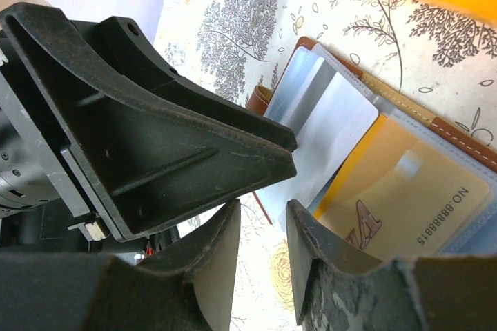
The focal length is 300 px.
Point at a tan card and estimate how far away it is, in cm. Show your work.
Pixel: (402, 196)
Endpoints: (344, 163), (451, 234)
Span in the image = √((451 - 344)² + (234 - 163)²) = 128 px
Physical span ≈ 5.2 cm
Depth = focal length · physical span / span in the image = 300 · 5.2 / 128 = 12.2 cm
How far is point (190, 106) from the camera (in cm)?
16.4
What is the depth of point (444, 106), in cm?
11.5
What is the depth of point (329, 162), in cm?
14.7
